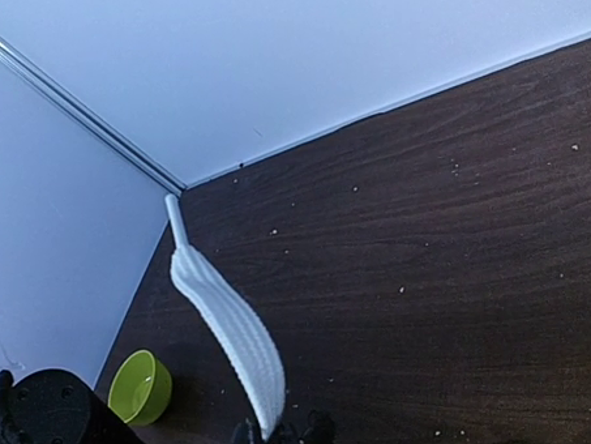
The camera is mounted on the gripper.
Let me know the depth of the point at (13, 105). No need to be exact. 29 inches.
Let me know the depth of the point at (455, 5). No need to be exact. 18 inches.
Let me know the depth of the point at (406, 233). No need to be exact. 18 inches.
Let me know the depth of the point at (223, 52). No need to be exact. 25 inches.
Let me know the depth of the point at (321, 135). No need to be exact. 28 inches.
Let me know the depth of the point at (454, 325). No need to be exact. 15 inches.
